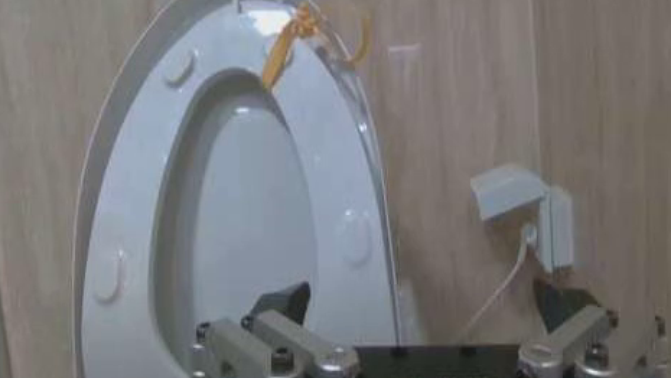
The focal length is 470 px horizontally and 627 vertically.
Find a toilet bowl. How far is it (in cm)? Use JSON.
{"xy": [230, 189], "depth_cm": 60.6}
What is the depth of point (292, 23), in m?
0.577
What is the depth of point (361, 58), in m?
0.864
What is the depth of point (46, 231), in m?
0.880
